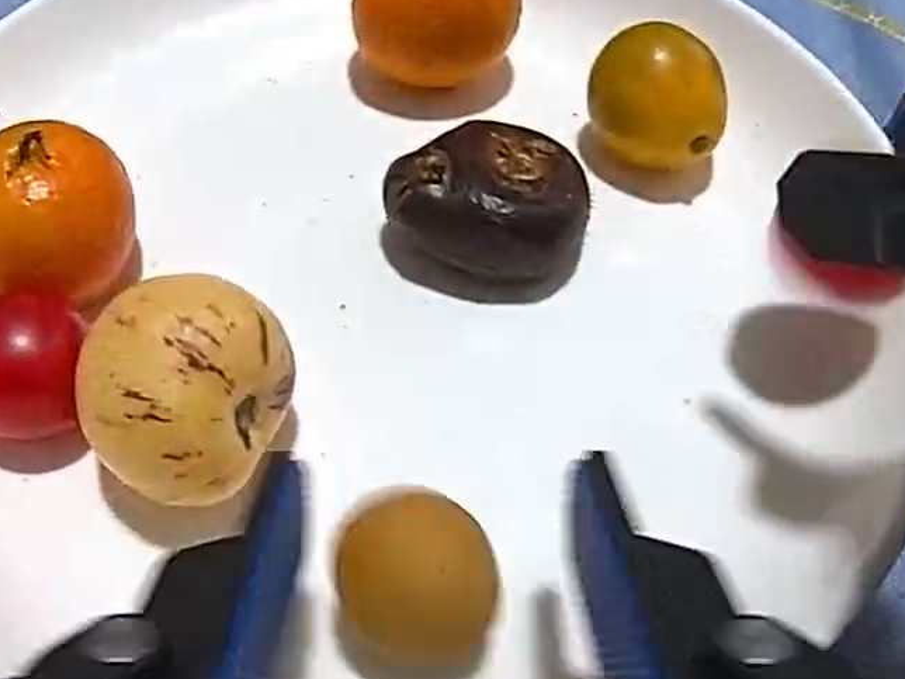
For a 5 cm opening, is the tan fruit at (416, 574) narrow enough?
Yep.
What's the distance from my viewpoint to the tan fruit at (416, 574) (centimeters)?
Around 10.2 cm.
